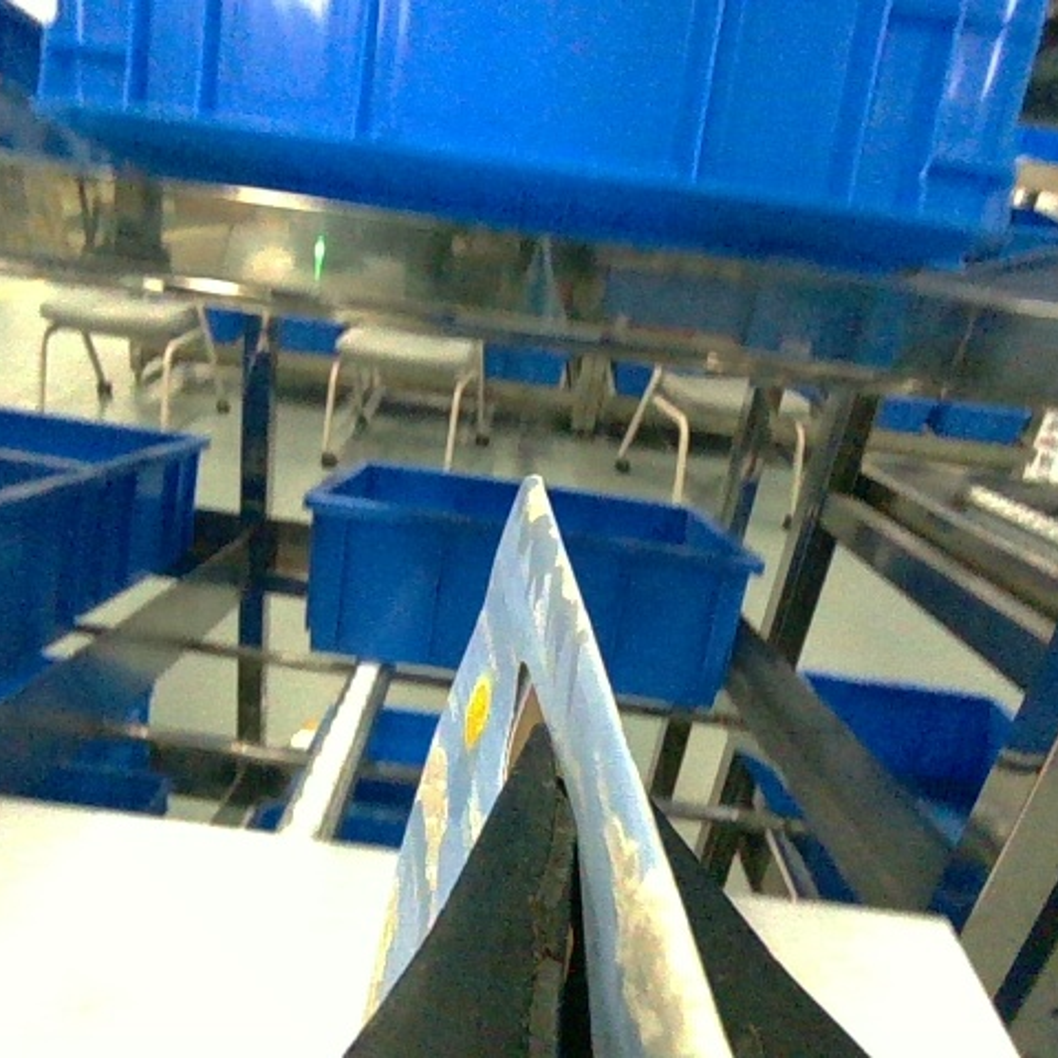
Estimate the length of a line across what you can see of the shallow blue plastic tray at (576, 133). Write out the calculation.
Actual span ~ 39.0 cm
Endpoints: (89, 133), (1015, 133)
Apparent span = 1015 - 89 = 926 px
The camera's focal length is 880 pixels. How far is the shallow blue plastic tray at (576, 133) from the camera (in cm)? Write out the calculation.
Depth = focal length * actual span / apparent span = 880 * 39.0 / 926 = 37.1 cm
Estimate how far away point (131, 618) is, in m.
0.823
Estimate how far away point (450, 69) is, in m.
0.357
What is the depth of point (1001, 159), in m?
0.363
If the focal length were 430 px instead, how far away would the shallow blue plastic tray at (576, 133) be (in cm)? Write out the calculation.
Depth = focal length * actual span / apparent span = 430 * 39.0 / 926 = 18.1 cm
